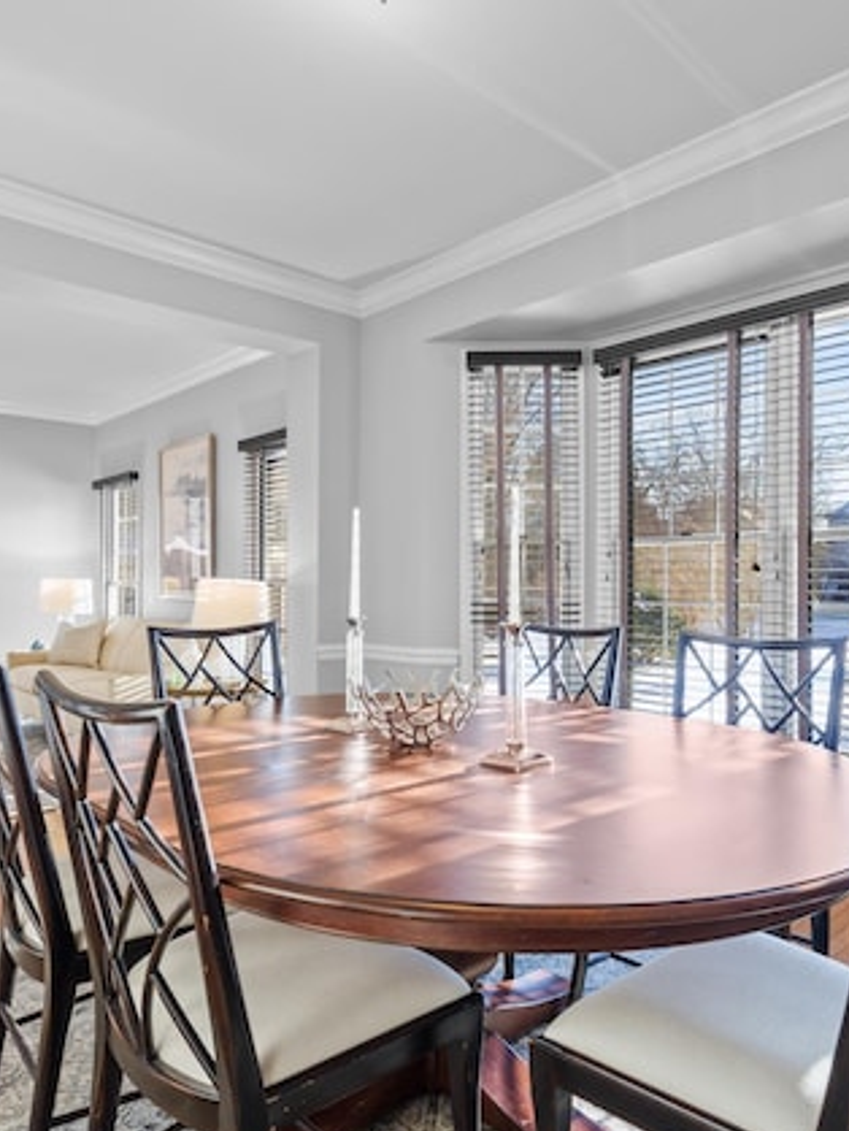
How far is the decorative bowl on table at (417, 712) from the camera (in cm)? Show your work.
Edge pixels: (358, 701), (478, 693)
Real span ≈ 27.4 cm
Span in the image = √((478 − 358)² + (701 − 693)²) = 120 px
Focal length ≈ 860 px
Depth = focal length × real span ÷ span in the image = 860 × 27.4 ÷ 120 = 196.4 cm
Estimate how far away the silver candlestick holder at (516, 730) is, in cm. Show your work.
Edge pixels: (519, 622), (493, 771)
Real span ≈ 31.7 cm
Span in the image = √((519 − 493)² + (771 − 622)²) = 151 px
Depth = focal length × real span ÷ span in the image = 860 × 31.7 ÷ 151 = 180.5 cm
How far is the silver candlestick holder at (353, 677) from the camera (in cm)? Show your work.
Edge pixels: (351, 614), (356, 726)
Real span ≈ 27.4 cm
Span in the image = √((356 − 351)² + (726 − 614)²) = 112 px
Depth = focal length × real span ÷ span in the image = 860 × 27.4 ÷ 112 = 210.4 cm
